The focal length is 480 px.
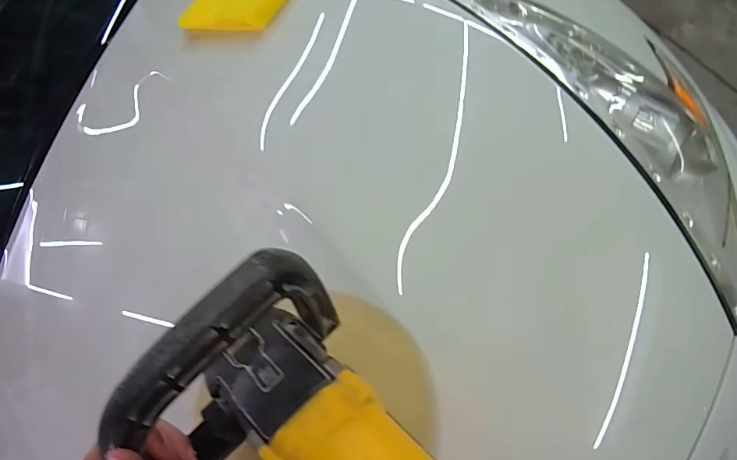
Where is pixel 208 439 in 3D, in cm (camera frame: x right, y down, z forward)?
(-12.6, 15.8, 33.1)

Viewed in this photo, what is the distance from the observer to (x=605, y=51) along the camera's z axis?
54.8 cm

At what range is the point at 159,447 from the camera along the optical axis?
0.873ft

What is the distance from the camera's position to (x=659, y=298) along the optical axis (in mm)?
746

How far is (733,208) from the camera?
0.486m

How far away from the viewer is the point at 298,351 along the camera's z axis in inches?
11.85

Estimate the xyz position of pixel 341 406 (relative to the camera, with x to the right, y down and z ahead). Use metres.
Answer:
(-0.016, 0.104, 0.271)

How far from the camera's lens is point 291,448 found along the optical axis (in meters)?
0.263

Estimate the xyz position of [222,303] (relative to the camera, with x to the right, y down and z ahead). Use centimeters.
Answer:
(-7.6, 3.7, 23.8)

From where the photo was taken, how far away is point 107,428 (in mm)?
222

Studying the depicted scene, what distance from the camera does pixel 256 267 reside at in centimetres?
24.9

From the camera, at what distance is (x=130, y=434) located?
22.1cm
